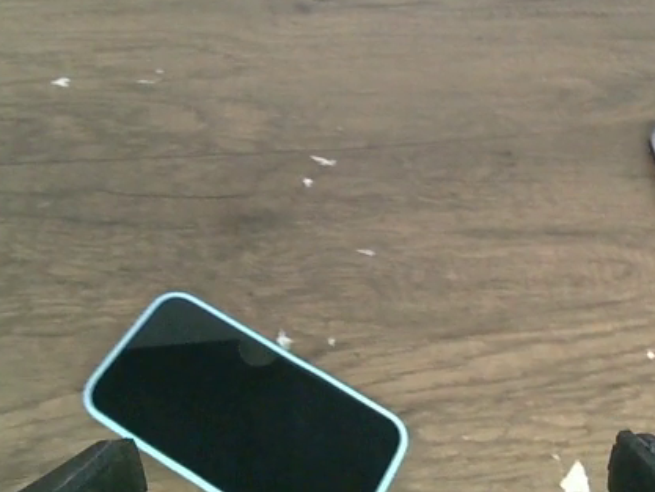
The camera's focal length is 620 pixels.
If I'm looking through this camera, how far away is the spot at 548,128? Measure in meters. 0.417m
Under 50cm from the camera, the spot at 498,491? yep
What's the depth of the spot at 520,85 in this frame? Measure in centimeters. 43.6cm
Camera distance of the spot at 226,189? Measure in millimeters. 385mm
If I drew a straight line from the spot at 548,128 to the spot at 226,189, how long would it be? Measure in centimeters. 22.3cm
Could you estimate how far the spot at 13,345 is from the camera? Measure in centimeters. 33.2cm
